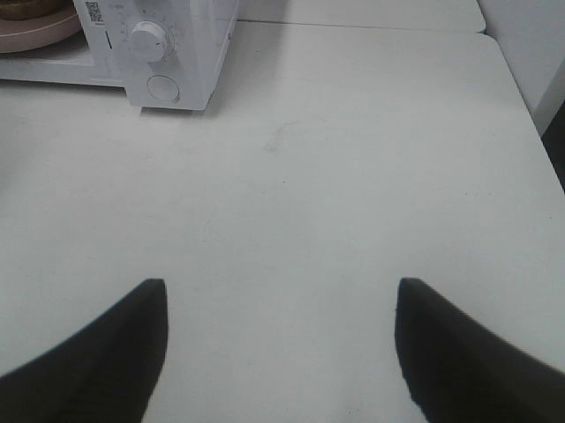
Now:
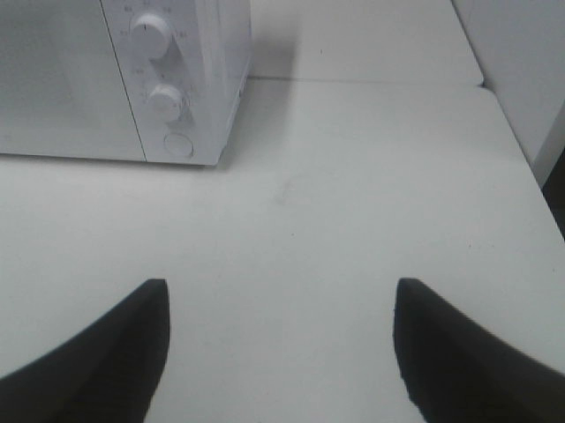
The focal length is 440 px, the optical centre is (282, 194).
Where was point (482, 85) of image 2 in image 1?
[484, 32]
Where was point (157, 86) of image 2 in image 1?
[139, 23]
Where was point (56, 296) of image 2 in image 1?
[38, 244]
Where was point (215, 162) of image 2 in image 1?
[203, 107]
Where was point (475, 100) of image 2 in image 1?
[476, 47]
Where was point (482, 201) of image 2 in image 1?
[480, 150]
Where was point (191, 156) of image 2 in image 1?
[177, 100]
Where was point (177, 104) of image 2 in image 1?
[160, 43]
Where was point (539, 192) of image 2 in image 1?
[540, 141]
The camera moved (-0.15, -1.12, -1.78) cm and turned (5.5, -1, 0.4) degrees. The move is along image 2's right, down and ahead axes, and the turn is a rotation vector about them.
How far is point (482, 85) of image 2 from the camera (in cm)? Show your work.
In image 1: (484, 32)
Lens distortion: small
Without the rotation = (484, 32) rotated by (-5.5, 1, -0.4) degrees = (486, 76)
Shift in y = 76 − 85 = -9 px, too small to triangulate
Depth ≈ 71.9 cm
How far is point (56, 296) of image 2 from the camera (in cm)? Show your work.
In image 1: (38, 244)
Lens distortion: small
Without the rotation = (38, 244) rotated by (-5.5, 1, -0.4) degrees = (45, 288)
Shift in x = 45 − 56 = -11 px
Pixels from centre = 45 − 282 = -237 px
Depth = (focal length × move right − pixels from centre × move ahead) / shift = (440 × (-0.15) − (-237) × (-1.78)) / (-11) = (-66 − 421.86) / (-11) = -487.86 / (-11) = 44.4 cm
